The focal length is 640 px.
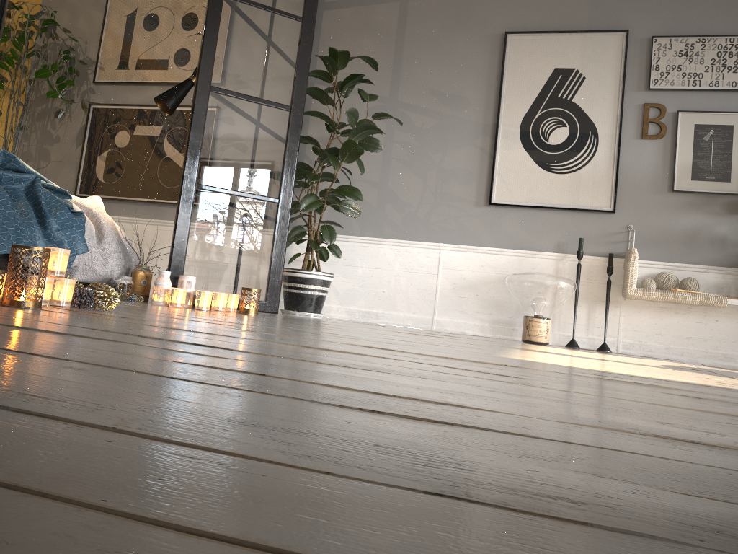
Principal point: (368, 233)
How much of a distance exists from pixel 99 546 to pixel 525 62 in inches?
176

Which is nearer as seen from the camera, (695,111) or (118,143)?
(695,111)

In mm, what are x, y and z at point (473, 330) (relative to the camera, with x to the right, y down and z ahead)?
(702, 651, 4269)

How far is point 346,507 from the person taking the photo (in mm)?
420

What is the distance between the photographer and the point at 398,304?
14.6 feet

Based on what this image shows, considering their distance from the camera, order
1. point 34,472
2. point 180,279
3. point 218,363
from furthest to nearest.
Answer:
point 180,279 > point 218,363 > point 34,472

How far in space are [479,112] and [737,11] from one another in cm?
173

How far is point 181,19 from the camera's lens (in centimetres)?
527

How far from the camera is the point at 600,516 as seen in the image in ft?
1.50

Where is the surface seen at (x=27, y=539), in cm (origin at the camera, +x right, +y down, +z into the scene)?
(-17, 15, 32)

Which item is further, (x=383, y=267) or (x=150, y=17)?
(x=150, y=17)

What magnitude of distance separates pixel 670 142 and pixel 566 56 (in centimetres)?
89

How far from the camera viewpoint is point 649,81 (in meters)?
4.16

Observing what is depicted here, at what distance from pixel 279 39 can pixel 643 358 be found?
9.18ft

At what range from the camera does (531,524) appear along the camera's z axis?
1.40ft

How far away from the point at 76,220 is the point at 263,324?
4.46 ft

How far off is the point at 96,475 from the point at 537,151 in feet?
13.6

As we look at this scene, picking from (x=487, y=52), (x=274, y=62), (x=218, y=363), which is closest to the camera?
(x=218, y=363)

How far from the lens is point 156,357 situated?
3.66ft

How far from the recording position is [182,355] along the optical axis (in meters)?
1.19

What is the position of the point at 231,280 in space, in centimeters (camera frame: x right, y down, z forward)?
(-77, 27, 356)

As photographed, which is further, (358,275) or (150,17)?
(150,17)

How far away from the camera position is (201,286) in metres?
3.48
